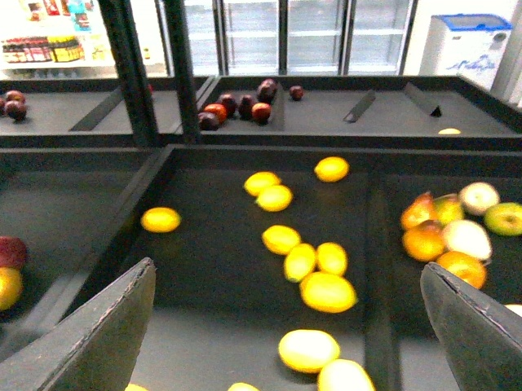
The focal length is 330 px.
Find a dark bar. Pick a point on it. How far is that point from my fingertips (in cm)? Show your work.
Where the fingertips would meet: at (286, 272), depth ~ 10.0 cm
Dark bar: at (120, 32), depth ~ 80.6 cm
Forward = object depth - fingertip depth = 80.6 - 10.0 = 70.6 cm
Right of the fingertips ~ -36.1 cm
Down from the fingertips ~ -44.3 cm
Straight-line distance = sqrt(forward**2 + right**2 + down**2) = sqrt(70.6**2 + (-36.1)**2 + (-44.3)**2) = 90.8 cm
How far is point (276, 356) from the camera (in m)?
0.51
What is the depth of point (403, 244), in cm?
67.0
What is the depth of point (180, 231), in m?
0.77
